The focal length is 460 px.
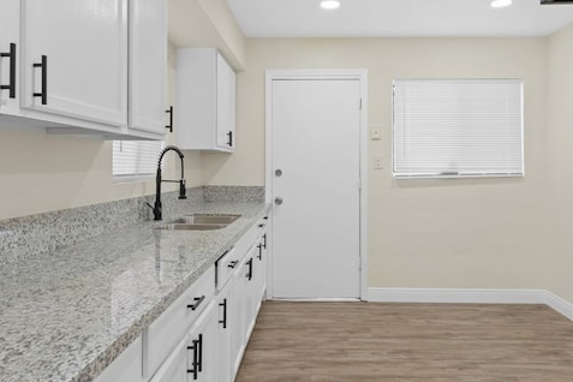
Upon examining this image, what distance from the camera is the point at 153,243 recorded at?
6.61 ft

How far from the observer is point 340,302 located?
4.32 metres

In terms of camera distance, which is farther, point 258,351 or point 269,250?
point 269,250

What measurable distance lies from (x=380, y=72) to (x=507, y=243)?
6.60 ft

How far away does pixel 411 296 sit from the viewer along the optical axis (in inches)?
170

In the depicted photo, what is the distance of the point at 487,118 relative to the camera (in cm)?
423

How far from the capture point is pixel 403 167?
4290 millimetres

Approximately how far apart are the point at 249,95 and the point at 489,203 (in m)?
2.50

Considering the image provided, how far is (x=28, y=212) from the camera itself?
1733mm

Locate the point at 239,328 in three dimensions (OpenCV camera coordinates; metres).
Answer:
(-0.27, 0.79, 2.70)

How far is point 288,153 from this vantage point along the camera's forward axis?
171 inches

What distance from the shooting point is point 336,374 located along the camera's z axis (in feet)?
9.27

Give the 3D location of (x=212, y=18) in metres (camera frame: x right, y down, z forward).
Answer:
(-0.47, -1.08, 2.82)

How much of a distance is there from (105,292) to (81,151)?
3.68 feet

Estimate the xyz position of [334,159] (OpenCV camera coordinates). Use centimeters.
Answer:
(46, -31, 433)

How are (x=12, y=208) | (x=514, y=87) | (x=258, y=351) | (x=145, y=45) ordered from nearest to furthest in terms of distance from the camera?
(x=12, y=208)
(x=145, y=45)
(x=258, y=351)
(x=514, y=87)

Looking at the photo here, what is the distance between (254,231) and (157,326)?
1.96 m

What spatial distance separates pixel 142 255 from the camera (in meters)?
1.76

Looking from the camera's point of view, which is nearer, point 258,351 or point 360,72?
point 258,351

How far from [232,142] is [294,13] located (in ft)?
4.08

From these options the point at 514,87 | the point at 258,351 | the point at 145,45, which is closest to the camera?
the point at 145,45

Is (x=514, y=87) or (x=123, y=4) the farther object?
(x=514, y=87)

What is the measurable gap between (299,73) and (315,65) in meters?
0.17
